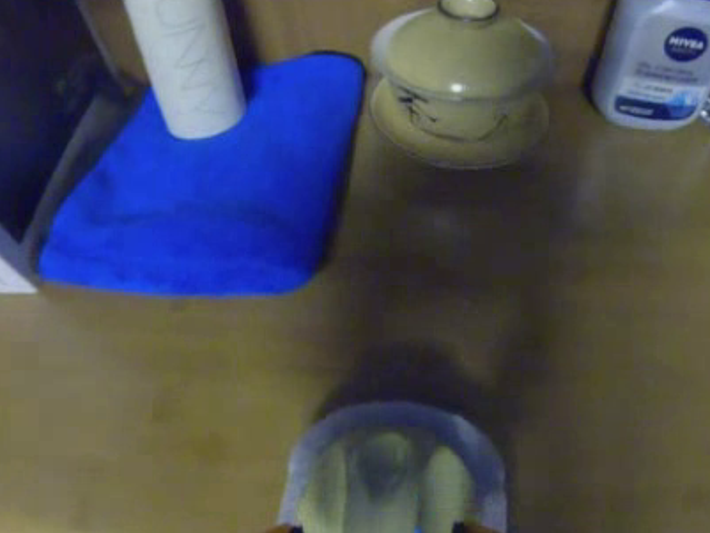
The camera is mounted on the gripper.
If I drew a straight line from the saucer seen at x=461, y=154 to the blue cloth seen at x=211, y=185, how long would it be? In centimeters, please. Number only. 11.4
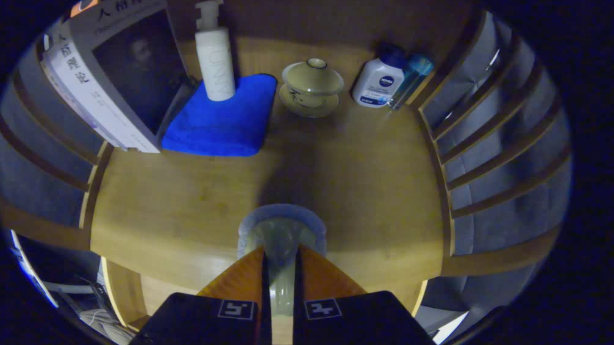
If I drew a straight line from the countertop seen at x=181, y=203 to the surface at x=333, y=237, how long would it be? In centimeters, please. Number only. 18.0
